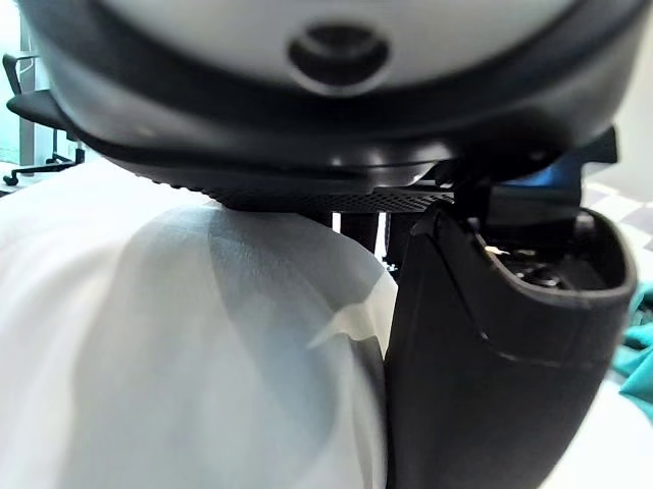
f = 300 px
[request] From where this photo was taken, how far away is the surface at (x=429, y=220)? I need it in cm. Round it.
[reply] 6cm
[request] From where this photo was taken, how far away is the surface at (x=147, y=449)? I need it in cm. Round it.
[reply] 7cm
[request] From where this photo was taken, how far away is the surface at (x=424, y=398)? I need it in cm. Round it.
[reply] 6cm
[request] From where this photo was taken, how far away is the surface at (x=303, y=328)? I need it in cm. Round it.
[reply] 9cm
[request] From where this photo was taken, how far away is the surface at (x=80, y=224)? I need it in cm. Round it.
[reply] 11cm
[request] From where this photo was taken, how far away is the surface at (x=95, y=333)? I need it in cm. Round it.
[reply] 9cm
